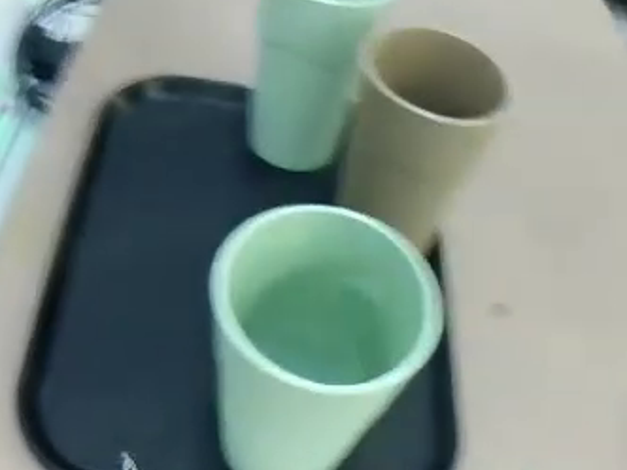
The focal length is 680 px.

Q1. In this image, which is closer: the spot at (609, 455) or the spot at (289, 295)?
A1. It's the spot at (289, 295).

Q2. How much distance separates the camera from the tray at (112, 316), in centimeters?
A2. Its depth is about 41.6 cm.

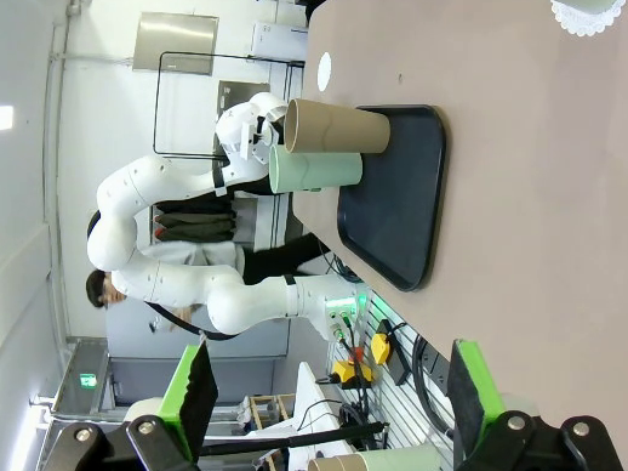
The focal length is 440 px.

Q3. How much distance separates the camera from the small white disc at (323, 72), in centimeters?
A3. I'd estimate 101.2 cm.

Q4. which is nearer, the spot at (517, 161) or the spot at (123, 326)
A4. The spot at (517, 161) is the nearer one.

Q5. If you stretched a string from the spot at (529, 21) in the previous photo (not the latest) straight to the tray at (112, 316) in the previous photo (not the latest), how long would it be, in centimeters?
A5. I get 57.9 cm.

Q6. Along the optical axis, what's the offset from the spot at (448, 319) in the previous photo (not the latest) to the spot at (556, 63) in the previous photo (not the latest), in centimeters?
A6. Approximately 25.2 cm.

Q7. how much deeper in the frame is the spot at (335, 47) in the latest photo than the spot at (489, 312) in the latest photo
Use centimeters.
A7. Around 48.9 cm deeper.

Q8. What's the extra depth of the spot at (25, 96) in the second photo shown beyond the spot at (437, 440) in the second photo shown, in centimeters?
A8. About 216.7 cm further away.

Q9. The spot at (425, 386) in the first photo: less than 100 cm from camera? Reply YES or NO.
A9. YES

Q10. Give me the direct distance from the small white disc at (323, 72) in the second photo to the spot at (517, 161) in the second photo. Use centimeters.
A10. roughly 69.9 cm

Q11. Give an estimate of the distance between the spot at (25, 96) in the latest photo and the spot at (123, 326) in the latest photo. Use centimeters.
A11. 245.4 cm

